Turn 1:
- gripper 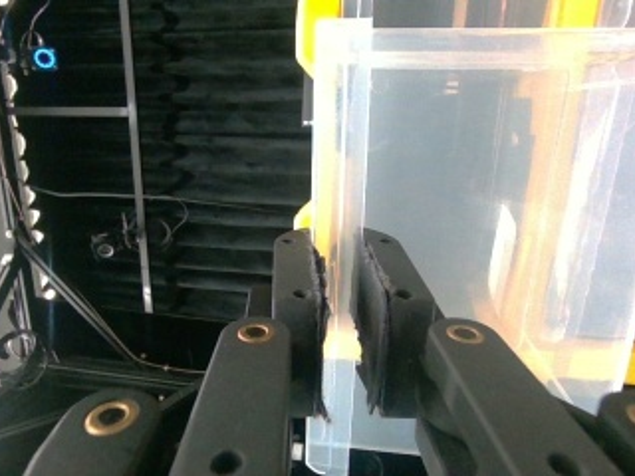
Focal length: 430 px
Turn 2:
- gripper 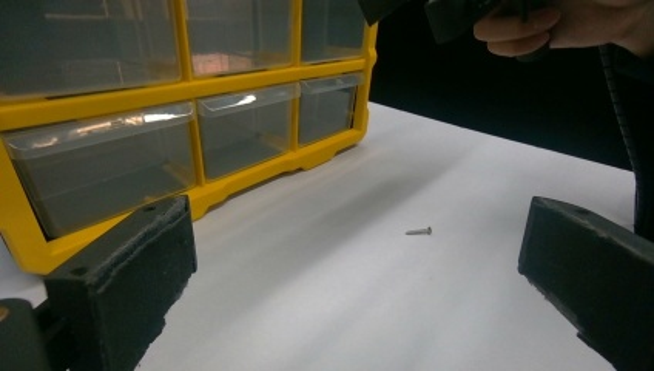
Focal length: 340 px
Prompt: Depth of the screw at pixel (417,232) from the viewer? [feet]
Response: 1.0 ft

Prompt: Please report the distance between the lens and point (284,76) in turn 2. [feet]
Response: 1.1 ft

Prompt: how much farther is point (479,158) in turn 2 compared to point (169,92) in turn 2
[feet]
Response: 0.7 ft

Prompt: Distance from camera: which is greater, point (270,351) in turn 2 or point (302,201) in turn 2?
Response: point (302,201) in turn 2

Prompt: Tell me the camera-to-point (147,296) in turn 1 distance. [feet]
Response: 7.2 ft

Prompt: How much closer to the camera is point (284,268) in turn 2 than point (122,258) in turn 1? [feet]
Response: 6.3 ft

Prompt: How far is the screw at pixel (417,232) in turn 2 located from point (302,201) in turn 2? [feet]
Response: 0.4 ft

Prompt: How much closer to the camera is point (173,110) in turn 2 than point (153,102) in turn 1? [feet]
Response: 5.7 ft

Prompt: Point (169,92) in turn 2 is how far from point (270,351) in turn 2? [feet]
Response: 0.6 ft

